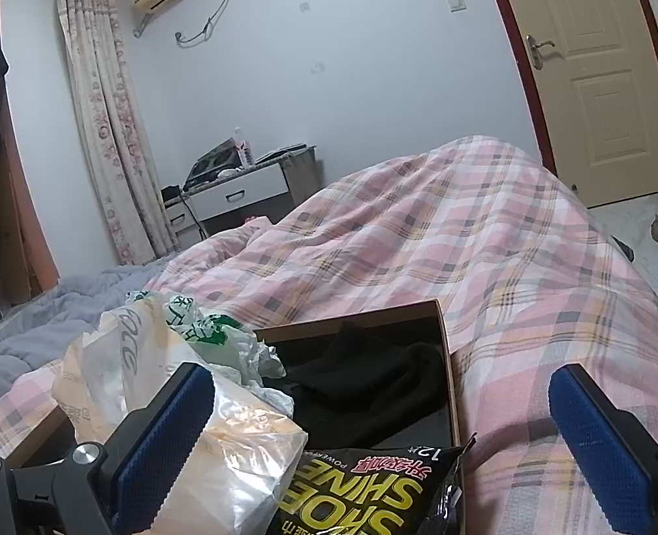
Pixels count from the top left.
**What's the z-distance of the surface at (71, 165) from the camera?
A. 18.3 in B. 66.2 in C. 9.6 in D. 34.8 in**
B.

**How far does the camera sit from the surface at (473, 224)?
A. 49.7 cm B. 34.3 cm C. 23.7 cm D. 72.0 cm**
A.

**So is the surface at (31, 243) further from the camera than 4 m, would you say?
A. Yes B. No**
B.

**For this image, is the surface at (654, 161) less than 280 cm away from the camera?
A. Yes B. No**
A.

